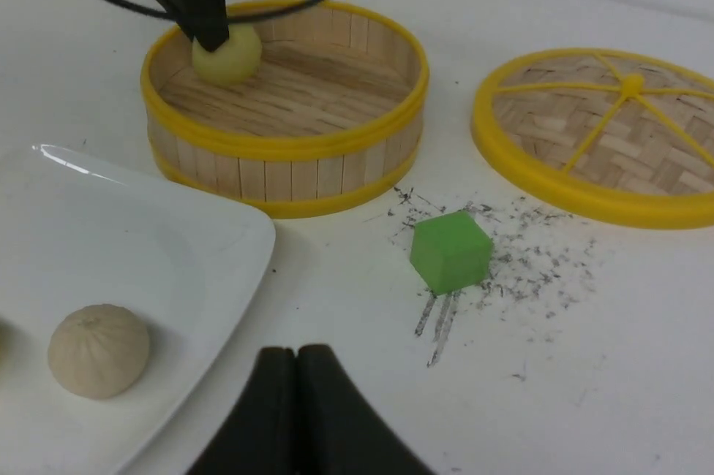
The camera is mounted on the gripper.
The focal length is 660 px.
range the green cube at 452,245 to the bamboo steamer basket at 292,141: 0.121 meters
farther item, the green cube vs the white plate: the white plate
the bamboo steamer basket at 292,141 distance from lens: 0.435 meters
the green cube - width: 0.051 meters
